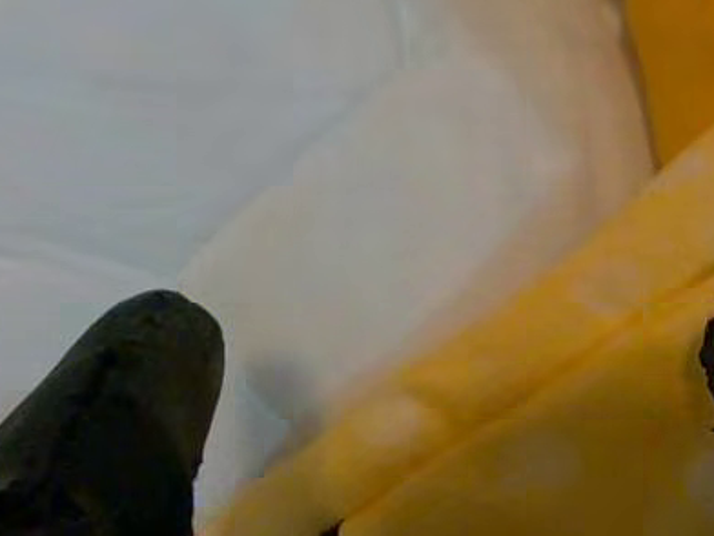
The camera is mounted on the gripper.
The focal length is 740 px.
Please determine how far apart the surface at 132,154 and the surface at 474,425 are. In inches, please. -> Best guess: 3.7 in.
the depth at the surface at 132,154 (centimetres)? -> Maybe 16.2 cm.
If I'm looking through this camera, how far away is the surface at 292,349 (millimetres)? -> Close to 152 mm.
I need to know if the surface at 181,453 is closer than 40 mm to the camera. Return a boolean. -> False
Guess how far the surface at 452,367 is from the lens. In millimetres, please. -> Close to 121 mm.
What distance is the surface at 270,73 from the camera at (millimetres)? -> It's 170 mm away.
